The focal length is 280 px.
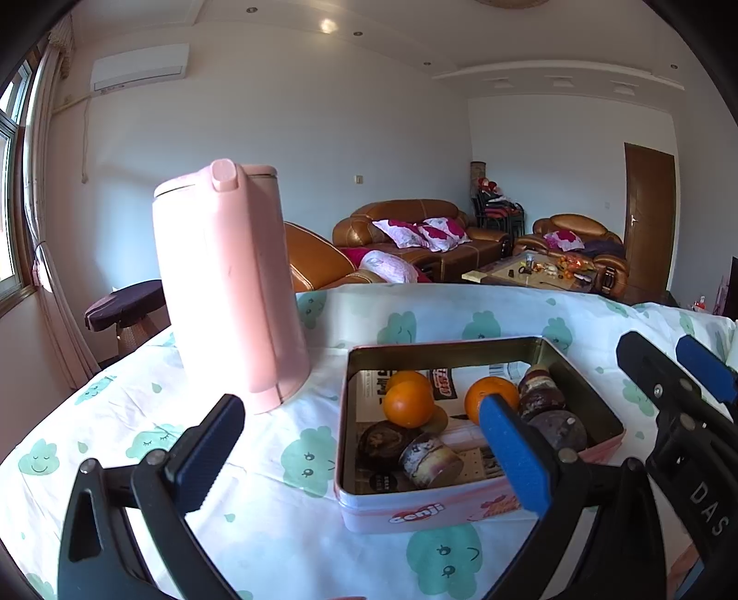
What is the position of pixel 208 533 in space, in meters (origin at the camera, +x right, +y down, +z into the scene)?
(-0.099, 0.142, 0.122)

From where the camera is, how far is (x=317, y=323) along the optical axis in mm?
353

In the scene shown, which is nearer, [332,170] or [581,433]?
[581,433]

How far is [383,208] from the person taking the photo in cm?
269.8

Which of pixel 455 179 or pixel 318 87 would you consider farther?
pixel 455 179

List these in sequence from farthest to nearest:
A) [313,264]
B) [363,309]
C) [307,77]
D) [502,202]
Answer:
[502,202]
[307,77]
[313,264]
[363,309]

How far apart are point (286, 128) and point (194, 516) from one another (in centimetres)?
269.7

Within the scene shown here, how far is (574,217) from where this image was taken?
2.887 m

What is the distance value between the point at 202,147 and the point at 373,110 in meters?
1.934

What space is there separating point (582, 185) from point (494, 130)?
66.04 inches

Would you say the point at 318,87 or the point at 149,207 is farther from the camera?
the point at 318,87

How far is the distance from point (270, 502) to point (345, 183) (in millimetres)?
2872

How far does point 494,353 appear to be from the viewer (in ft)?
0.851

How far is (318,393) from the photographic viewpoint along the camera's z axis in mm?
267

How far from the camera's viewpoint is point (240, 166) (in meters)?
0.144

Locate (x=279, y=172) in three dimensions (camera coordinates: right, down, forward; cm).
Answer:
(-70.4, -124.5, 216.3)

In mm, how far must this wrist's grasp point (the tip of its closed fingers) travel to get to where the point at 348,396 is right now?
123

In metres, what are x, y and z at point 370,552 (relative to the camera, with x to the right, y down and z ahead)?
(0.006, 0.139, 0.122)

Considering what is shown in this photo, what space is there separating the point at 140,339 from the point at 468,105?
5.441 metres

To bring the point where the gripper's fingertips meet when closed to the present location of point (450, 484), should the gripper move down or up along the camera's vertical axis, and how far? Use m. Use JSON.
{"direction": "down", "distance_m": 0.071}

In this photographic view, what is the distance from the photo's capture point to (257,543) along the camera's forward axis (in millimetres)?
122

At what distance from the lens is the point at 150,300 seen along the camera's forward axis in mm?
1290

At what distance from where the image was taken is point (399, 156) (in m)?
2.974

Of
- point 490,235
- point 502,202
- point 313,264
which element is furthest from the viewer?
point 502,202

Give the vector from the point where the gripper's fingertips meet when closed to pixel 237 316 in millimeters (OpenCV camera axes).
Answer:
(-74, -34, 27)

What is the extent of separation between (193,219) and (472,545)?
282mm

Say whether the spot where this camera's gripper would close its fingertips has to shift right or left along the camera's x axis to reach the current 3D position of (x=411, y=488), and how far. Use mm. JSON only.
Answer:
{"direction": "right", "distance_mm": 35}
